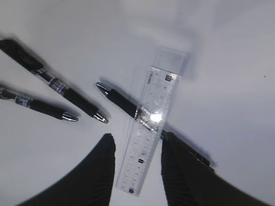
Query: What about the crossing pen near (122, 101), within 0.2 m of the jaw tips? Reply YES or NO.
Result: YES
